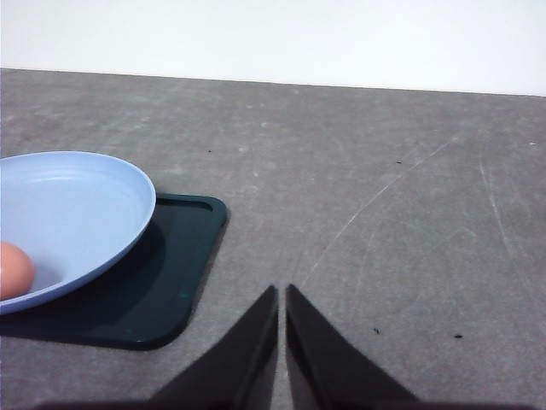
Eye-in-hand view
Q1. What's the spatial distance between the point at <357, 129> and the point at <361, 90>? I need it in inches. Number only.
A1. 7.2

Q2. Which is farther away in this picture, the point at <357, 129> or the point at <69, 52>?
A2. point at <69, 52>

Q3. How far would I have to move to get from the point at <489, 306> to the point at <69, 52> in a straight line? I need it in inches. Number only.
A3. 30.8

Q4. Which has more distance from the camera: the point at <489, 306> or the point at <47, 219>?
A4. point at <47, 219>

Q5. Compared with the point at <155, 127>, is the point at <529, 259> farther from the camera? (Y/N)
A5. N

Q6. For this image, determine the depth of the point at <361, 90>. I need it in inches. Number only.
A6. 27.3

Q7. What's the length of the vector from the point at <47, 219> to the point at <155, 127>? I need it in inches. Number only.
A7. 9.0

